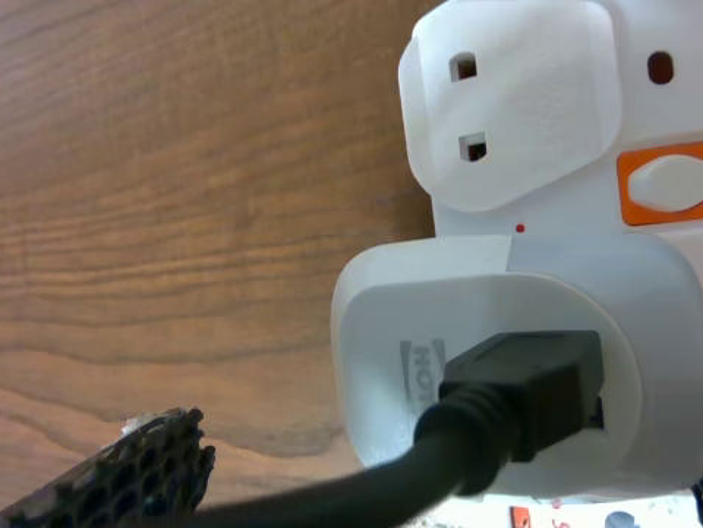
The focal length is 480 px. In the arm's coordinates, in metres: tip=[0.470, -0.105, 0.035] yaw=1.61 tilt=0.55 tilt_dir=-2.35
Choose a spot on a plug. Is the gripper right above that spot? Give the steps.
Plug: at (508, 63)
Where the gripper would land: (417, 436)
Offset right in the picture ≈ 0.014 m
Offset up in the picture ≈ 0.078 m
Picture right, in the arm's axes = (cos(yaw), sin(yaw)) = (cos(1.61), sin(1.61)) = (-0.039, 0.999)
Picture up, in the arm's axes = (-sin(yaw), cos(yaw)) = (-0.999, -0.039)
Move = offset right · picture right + offset up · picture up = 0.014 · (-0.039, 0.999) + 0.078 · (-0.999, -0.039) = (-0.078, 0.011) m
New position = tip + move = (0.470, -0.105) + (-0.078, 0.011) = (0.392, -0.094) m
Length of the move = √((-0.078)² + 0.011²) = 0.079 m
Lined up (within 0.02 m)? 0.079 ≥ 0.02, so no
